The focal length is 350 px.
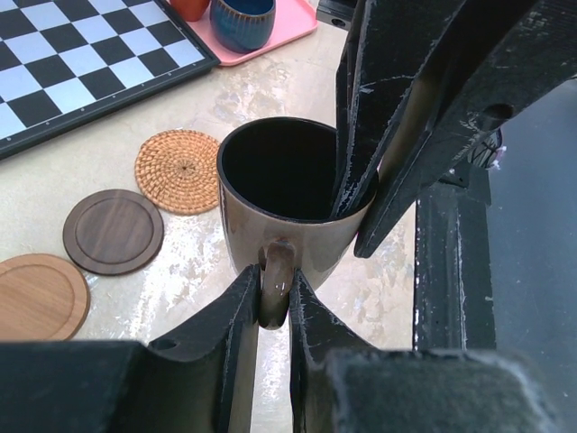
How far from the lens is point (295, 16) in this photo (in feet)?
1.809

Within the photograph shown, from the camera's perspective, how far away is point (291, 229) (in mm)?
128

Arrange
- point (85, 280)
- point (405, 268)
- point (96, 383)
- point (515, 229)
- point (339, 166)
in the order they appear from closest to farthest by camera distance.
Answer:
point (96, 383) < point (339, 166) < point (85, 280) < point (405, 268) < point (515, 229)

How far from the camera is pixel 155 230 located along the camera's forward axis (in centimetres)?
35.2

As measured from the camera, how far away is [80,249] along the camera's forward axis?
12.80 inches

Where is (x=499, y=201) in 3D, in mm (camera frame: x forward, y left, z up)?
(526, -309, 27)

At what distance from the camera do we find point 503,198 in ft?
1.742

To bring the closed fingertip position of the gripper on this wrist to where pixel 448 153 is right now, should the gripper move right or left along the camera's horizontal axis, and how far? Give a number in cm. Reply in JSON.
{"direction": "right", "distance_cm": 5.6}

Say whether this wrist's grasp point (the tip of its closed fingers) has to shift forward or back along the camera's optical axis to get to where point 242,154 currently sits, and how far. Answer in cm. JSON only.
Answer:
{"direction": "forward", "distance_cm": 2.0}

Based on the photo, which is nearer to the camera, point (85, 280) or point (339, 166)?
point (339, 166)

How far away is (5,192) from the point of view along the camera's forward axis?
32.9 centimetres

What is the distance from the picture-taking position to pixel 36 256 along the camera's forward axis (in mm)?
310

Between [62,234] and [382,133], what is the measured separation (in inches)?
13.17

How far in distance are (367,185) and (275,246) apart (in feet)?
0.132

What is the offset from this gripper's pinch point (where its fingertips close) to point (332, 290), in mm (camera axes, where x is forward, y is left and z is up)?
(246, -51, -55)

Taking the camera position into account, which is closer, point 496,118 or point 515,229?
point 496,118

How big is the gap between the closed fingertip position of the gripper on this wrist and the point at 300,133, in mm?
71

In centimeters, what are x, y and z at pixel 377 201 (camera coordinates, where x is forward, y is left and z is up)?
(13.2, -3.1, 0.7)

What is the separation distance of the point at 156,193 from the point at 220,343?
32.8 centimetres

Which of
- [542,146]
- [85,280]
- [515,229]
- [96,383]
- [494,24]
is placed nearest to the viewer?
[96,383]

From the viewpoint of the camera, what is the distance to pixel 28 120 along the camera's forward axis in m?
0.341

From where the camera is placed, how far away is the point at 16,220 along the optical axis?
32.2 centimetres

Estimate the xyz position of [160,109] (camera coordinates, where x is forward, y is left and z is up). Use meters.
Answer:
(0.415, 0.159, 0.130)

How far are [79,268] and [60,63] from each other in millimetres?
226

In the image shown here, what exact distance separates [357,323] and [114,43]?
1.398 ft

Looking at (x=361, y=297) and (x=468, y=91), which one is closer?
(x=468, y=91)

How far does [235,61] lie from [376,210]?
1.336 feet
